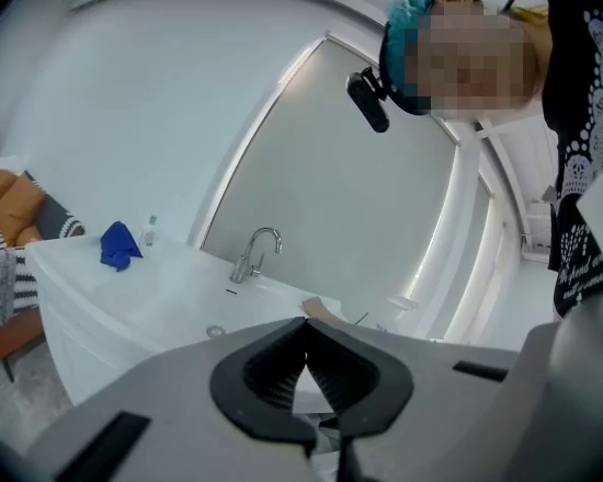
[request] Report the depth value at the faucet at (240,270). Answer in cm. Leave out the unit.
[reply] 62.6
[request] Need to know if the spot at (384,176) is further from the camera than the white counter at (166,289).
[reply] yes
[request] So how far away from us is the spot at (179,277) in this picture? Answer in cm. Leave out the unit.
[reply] 48.4
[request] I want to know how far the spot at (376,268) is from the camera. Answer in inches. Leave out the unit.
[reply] 43.5
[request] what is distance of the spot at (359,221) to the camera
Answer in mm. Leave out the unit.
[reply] 1018
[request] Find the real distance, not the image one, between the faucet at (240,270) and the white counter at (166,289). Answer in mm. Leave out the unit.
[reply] 280
